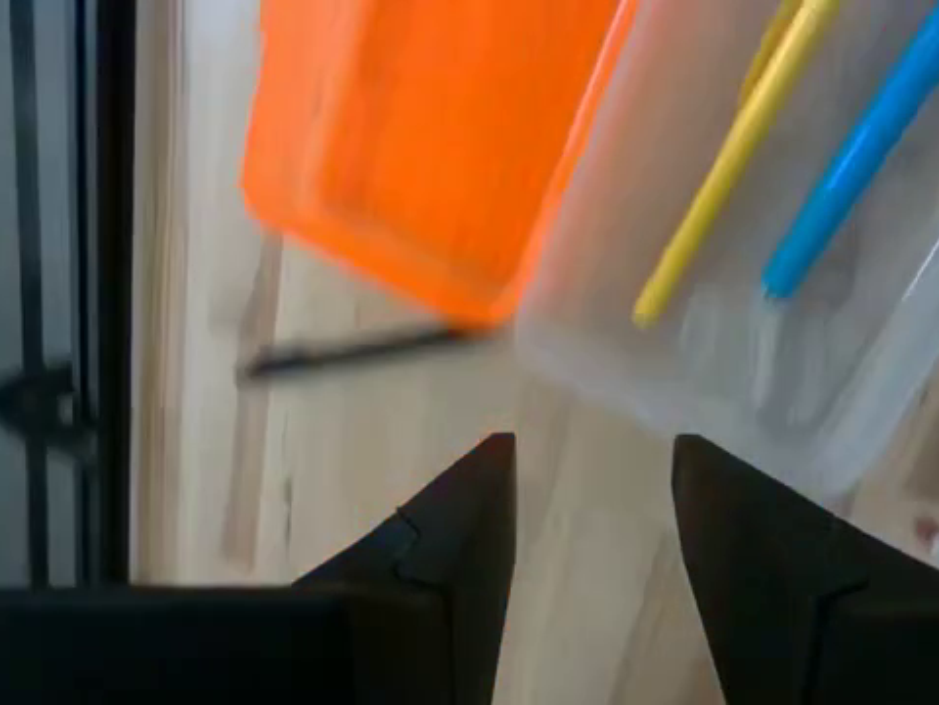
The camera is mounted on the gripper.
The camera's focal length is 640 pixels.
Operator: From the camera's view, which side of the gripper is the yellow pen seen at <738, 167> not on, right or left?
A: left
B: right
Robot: A
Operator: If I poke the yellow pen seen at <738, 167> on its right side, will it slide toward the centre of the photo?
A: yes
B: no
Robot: A
